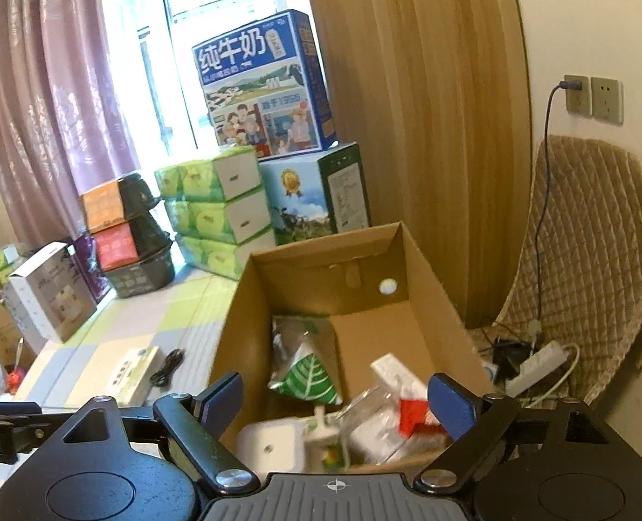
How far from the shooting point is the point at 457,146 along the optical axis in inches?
29.80

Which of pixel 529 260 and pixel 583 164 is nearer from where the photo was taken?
pixel 583 164

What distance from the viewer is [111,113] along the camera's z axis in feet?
4.401

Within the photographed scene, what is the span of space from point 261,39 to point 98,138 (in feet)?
4.293

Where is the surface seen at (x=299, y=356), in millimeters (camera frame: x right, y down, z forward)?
(-25, 110, 389)

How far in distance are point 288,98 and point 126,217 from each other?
1.322 feet

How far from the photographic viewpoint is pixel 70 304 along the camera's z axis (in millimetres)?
644

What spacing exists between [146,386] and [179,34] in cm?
176.7

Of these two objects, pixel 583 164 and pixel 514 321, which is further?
pixel 514 321

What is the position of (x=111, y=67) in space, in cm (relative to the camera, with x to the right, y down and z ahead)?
(-96.7, -91.9, 123.0)

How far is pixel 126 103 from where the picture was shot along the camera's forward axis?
1367 mm

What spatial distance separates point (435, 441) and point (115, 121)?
5.735 ft

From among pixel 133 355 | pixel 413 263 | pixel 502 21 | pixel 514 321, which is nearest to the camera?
pixel 413 263

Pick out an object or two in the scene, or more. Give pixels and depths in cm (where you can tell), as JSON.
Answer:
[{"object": "quilted chair", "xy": [592, 261], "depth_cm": 53.4}, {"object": "green leaf-print packet", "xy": [306, 372], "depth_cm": 37.2}, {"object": "power strip", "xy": [539, 366], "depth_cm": 60.3}, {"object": "open cardboard box", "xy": [410, 270]}, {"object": "coiled black cable", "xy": [166, 366]}]

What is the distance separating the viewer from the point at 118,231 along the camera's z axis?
2.165 ft

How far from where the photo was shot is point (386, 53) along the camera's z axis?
0.652m

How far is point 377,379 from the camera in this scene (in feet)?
1.202

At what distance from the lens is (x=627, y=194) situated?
42.5 centimetres
